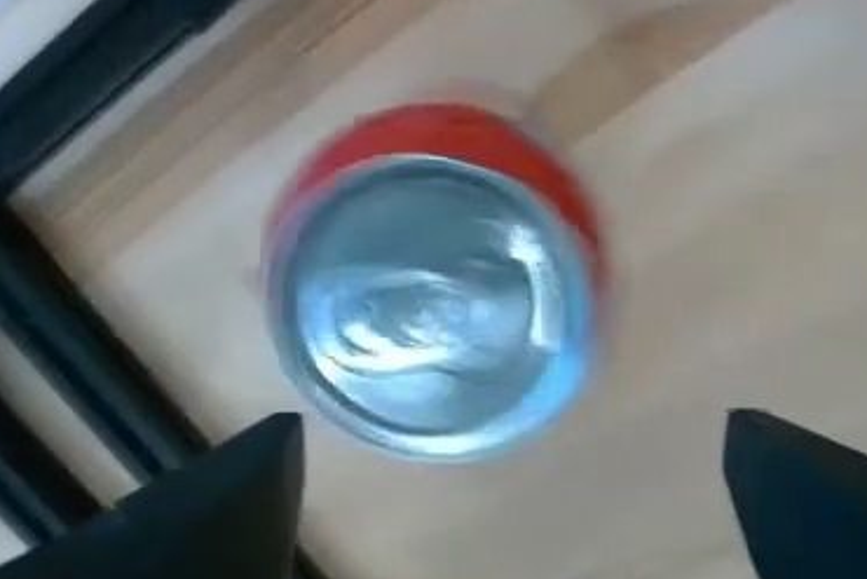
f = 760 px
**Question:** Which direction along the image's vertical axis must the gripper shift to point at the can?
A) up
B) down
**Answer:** A)

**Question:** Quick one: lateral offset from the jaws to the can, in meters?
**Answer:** Left by 0.013 metres.

